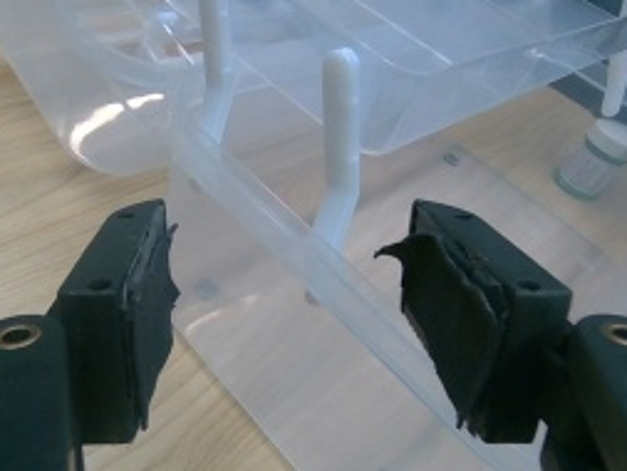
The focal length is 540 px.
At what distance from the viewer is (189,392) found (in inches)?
8.84

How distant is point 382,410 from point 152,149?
174 mm

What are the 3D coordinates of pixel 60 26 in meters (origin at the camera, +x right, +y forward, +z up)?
(-0.106, 0.218, 0.088)

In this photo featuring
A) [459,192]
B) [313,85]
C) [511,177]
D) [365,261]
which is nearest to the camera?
[313,85]

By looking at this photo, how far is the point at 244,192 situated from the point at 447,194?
0.261m

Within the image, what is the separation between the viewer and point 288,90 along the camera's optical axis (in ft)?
0.575

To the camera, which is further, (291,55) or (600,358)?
(291,55)

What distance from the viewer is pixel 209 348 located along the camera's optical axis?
24.1cm

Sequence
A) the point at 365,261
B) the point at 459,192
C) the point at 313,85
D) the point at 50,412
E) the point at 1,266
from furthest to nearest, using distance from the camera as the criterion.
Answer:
the point at 459,192 → the point at 365,261 → the point at 1,266 → the point at 313,85 → the point at 50,412

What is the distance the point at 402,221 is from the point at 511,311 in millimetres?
282

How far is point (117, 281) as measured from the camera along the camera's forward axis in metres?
0.078

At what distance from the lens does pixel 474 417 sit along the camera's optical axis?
0.091 meters

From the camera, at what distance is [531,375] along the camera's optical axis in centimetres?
8.6

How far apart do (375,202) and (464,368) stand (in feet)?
0.915

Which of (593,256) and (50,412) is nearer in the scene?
(50,412)

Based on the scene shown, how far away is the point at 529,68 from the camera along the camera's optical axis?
8.64 inches

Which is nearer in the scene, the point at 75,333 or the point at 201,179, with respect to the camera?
the point at 75,333

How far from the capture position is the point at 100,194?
0.285 meters

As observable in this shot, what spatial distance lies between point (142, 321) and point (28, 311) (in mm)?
173

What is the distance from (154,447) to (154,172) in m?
0.165

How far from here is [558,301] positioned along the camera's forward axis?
8.2 centimetres

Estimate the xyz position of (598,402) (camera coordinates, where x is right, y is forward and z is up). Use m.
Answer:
(0.034, 0.068, -0.020)

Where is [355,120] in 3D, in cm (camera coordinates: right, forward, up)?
(1.1, 15.6, 3.3)
